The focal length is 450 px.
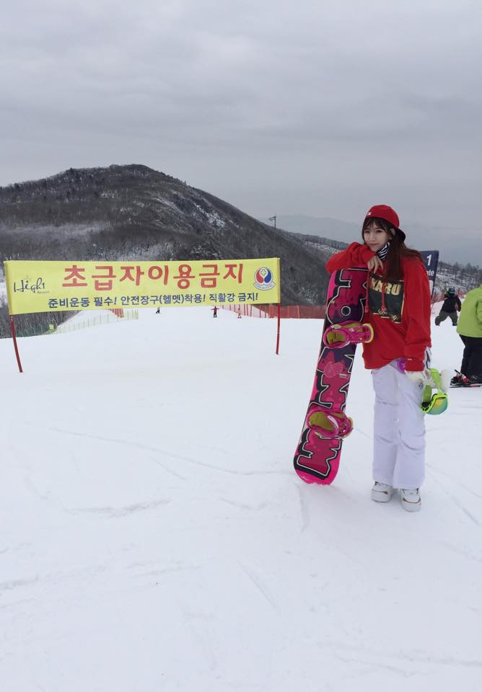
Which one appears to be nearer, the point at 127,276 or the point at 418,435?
the point at 418,435

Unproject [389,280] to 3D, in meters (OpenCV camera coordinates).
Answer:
(1.00, -0.45, 3.03)

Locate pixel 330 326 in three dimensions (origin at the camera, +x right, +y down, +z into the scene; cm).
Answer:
(68, -15, 340)

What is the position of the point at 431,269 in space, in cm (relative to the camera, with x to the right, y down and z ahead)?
(655, -265, 1543)

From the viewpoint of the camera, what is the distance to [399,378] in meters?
3.05

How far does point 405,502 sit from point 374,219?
1.96m

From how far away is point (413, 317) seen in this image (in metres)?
2.86

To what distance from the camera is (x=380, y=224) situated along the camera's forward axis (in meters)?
2.99

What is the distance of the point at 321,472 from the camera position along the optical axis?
346 cm

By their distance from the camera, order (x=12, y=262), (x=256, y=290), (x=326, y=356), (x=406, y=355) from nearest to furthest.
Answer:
(x=406, y=355) < (x=326, y=356) < (x=12, y=262) < (x=256, y=290)

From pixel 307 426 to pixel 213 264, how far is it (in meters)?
5.31

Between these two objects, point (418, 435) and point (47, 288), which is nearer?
point (418, 435)

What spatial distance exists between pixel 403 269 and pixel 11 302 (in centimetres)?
640

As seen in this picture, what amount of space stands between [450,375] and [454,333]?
428 inches

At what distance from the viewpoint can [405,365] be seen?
114 inches

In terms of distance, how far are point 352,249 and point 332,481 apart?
5.85 ft

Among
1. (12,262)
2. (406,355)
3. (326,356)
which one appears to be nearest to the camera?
(406,355)

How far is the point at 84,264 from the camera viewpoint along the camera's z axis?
7625mm

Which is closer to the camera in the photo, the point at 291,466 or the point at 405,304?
the point at 405,304

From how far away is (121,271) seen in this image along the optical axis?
25.5 ft

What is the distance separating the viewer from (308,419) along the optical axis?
3.45m

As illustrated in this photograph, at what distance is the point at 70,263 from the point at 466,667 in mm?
7261

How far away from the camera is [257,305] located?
102 ft
